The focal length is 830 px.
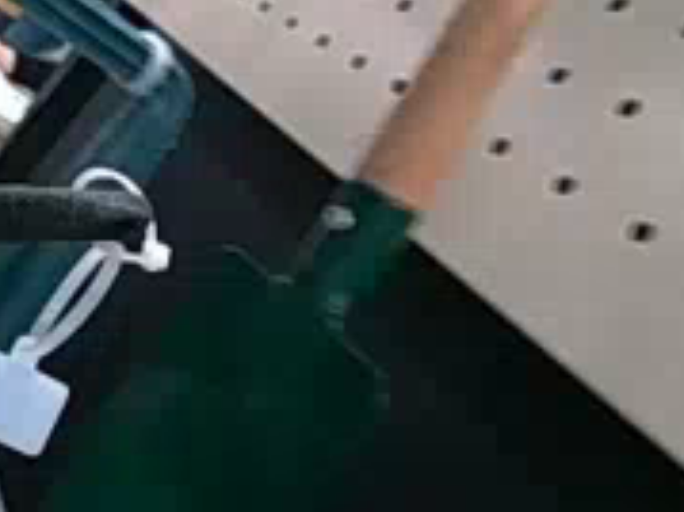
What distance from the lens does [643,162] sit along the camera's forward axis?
237 mm

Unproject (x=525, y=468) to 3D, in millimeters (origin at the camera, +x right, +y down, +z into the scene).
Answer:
(53, 61, 249)

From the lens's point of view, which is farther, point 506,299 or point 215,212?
point 215,212

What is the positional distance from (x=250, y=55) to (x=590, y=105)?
0.185 m

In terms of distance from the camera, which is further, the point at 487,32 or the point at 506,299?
the point at 506,299

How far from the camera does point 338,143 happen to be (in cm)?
32.3

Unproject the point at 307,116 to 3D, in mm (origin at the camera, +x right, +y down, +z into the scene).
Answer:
(-15, -58, 342)

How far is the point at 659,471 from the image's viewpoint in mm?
225

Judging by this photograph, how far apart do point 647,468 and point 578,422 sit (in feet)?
0.077

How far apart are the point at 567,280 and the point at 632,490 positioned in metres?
0.057

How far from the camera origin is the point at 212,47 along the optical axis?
1.353 ft

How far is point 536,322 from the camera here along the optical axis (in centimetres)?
23.7

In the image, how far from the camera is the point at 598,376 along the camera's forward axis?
22.1cm

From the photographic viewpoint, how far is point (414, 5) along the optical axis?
329 millimetres

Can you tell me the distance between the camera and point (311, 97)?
0.345m

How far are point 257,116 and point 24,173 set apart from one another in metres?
0.262

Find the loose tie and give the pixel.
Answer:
(150, 254)

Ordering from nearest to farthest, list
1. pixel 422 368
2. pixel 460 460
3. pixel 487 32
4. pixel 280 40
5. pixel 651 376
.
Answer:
1. pixel 487 32
2. pixel 651 376
3. pixel 460 460
4. pixel 422 368
5. pixel 280 40
